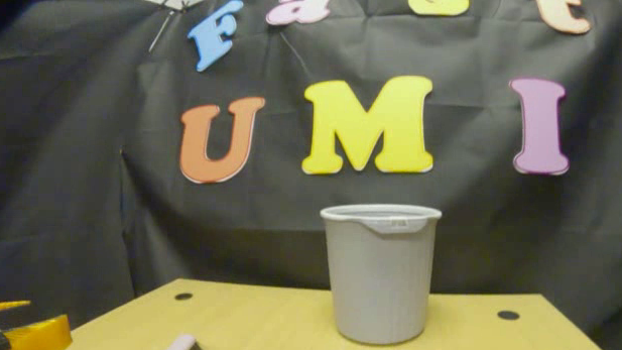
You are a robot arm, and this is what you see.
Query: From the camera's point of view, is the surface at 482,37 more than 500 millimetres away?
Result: Yes
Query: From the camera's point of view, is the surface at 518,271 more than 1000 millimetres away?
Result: No
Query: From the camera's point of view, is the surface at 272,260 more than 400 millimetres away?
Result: Yes
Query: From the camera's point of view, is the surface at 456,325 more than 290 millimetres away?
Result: Yes
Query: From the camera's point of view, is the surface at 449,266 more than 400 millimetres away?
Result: Yes
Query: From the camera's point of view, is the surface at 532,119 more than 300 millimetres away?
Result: Yes
